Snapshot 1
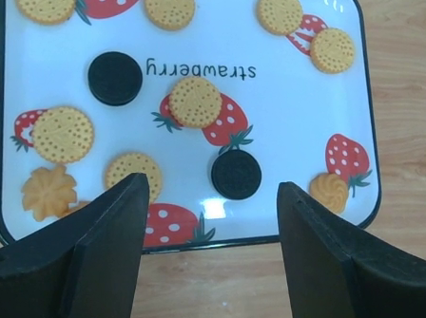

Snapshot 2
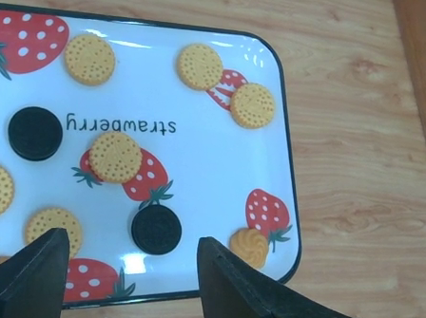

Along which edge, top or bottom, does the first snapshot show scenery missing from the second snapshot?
bottom
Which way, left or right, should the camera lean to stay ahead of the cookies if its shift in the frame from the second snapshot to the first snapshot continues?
right
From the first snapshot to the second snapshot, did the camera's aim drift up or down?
up
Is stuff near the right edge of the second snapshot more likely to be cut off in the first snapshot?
yes
